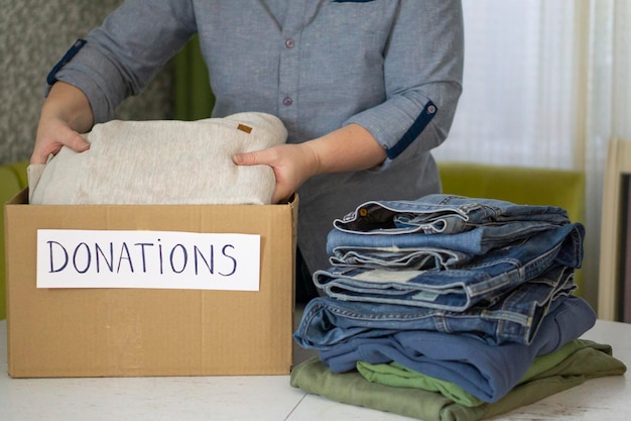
How far does the point at (107,317) lie from the point of view of this shot? Use centimetres. A rough figure will do. Tell me briefly. Answer: Maybe 172 centimetres.
Estimate, in the real 3D scene, the distance from the folded beige sweater @ (163,165) to the stack of folded jeans @ (448,291). Use centimetres. A rough figure will do. Tell me briefly. Answer: ~41 centimetres
From where this photo was taken, how far away is the folded beige sweater @ (163,165)? Use centimetres. A rough figure will do. Tell me briefly. Answer: That's 172 centimetres.
